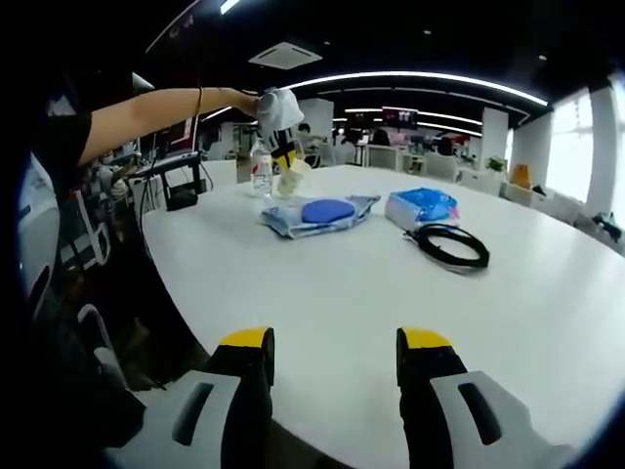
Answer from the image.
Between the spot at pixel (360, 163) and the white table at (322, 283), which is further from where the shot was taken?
spot at pixel (360, 163)

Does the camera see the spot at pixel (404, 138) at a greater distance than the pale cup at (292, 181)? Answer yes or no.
yes

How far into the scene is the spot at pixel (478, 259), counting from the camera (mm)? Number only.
247

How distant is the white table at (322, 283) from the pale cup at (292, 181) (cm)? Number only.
32

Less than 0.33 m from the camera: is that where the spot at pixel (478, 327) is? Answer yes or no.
yes

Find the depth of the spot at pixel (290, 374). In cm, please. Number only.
12

